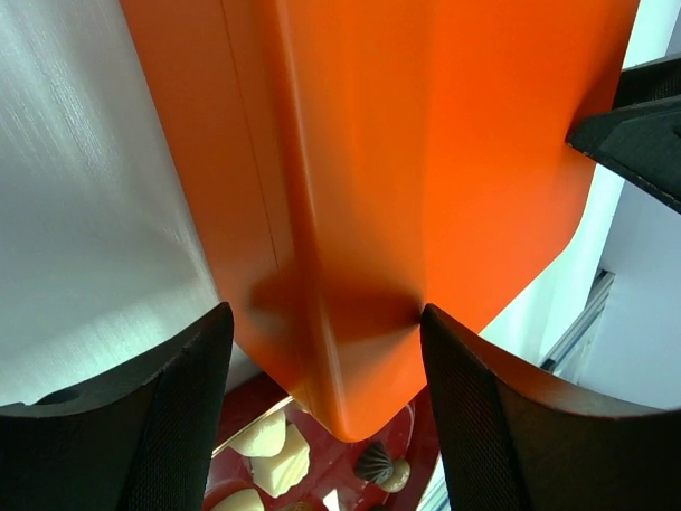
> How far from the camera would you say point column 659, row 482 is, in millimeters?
45 millimeters
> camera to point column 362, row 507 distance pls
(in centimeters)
34.1 centimeters
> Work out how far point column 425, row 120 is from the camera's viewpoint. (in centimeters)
10.8 centimeters
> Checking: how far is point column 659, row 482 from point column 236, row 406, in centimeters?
15.8 centimeters
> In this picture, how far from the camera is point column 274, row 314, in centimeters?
12.6 centimeters
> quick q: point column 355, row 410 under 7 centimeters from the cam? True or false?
False
